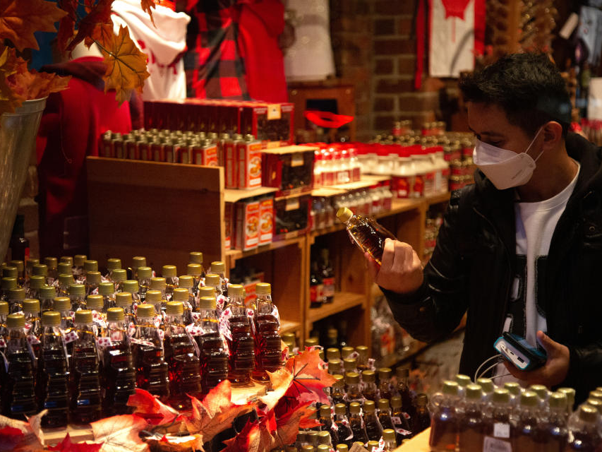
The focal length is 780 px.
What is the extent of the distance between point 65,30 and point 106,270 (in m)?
1.22

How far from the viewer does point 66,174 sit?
295 cm

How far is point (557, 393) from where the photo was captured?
1.26m

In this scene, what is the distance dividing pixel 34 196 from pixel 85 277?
127cm

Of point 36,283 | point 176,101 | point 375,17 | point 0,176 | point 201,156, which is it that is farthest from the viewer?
point 375,17

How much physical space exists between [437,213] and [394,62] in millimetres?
1424

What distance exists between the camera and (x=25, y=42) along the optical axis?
1524 mm

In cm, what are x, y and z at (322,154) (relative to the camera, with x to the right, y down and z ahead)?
(10, -33, 361)

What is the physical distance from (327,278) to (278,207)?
0.71 metres

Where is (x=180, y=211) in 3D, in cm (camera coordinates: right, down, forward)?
(-43, -5, 276)

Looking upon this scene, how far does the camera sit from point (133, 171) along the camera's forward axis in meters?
2.83

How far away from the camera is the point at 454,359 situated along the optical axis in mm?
4628

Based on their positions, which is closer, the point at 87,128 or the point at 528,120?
the point at 528,120

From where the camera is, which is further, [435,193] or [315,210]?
[435,193]

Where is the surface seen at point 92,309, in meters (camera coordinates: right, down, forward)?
(-0.44, 0.18, 1.67)

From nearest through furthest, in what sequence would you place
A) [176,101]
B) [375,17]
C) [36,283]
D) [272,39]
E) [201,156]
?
1. [36,283]
2. [201,156]
3. [176,101]
4. [272,39]
5. [375,17]

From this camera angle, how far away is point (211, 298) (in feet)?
5.71

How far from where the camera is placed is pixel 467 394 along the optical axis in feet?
4.20

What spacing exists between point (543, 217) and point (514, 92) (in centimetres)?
36

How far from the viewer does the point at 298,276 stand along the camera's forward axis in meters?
3.49

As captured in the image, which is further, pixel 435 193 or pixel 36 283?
pixel 435 193

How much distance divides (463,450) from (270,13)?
11.6 ft

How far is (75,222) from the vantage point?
117 inches
